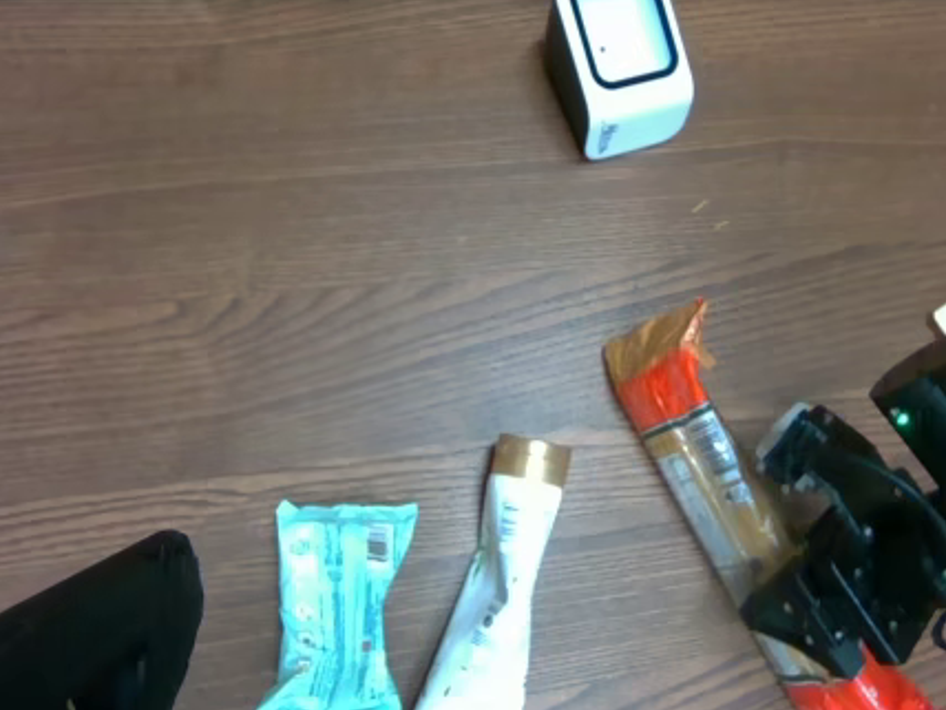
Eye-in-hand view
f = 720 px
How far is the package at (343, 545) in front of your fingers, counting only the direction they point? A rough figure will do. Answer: approximately 26 centimeters
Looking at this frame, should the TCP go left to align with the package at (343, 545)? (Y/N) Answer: Y
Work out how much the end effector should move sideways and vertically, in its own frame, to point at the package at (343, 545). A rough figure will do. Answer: left 14 centimeters; down 25 centimeters
